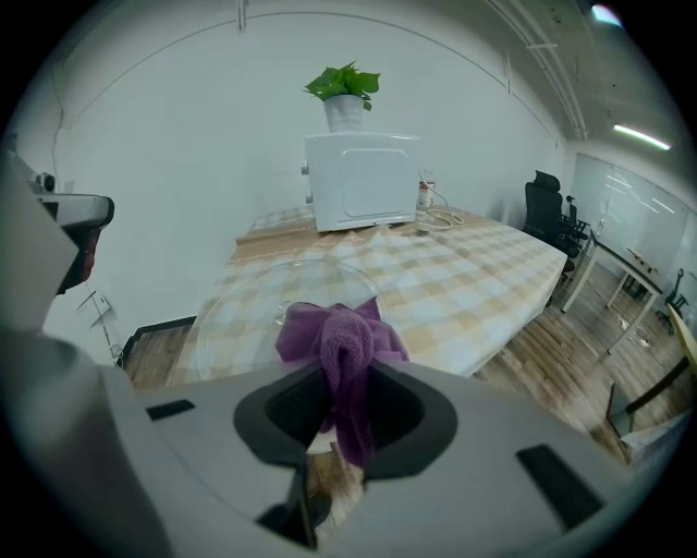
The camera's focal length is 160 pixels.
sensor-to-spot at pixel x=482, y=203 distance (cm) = 147.1
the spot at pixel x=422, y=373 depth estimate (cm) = 7.3
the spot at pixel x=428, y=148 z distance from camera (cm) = 103.1
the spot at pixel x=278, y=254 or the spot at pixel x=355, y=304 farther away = spot at pixel x=278, y=254
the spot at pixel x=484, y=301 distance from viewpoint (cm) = 20.1
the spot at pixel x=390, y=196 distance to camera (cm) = 41.6
